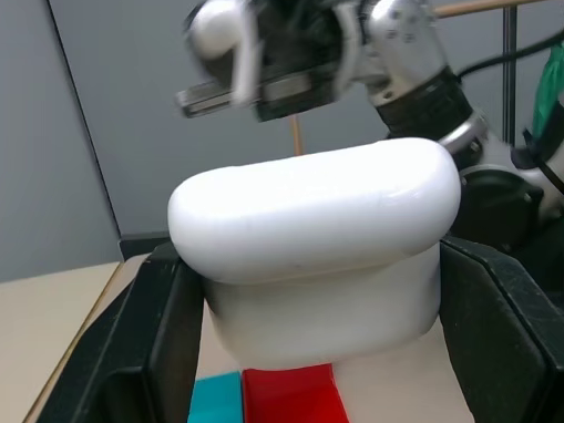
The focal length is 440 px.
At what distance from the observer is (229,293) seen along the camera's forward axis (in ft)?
0.281

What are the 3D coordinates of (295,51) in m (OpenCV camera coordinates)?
(0.006, -0.076, 0.209)

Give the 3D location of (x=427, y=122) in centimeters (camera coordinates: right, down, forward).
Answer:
(10.4, -6.4, 31.6)

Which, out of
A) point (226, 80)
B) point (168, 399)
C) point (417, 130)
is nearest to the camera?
point (168, 399)

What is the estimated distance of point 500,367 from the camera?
0.223ft

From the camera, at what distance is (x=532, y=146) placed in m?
0.335

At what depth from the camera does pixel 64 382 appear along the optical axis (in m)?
0.060

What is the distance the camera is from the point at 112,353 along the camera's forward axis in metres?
0.061

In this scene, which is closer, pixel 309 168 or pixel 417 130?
pixel 309 168

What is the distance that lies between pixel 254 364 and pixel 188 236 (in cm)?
3.7

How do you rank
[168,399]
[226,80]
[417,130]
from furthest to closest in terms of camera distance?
[417,130]
[226,80]
[168,399]

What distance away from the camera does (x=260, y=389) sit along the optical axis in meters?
0.335

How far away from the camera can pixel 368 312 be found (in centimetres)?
8.8

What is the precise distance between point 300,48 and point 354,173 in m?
0.152

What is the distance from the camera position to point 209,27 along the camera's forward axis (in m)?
0.192

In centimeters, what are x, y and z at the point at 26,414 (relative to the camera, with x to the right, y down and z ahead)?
(-23.7, 18.8, 38.5)

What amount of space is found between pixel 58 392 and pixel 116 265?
0.669 m

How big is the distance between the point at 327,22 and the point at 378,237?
16.5 cm

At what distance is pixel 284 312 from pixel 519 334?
0.042m

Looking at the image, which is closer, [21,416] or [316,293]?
[316,293]

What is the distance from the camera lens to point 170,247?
87 millimetres

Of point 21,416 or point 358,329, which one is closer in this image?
point 358,329
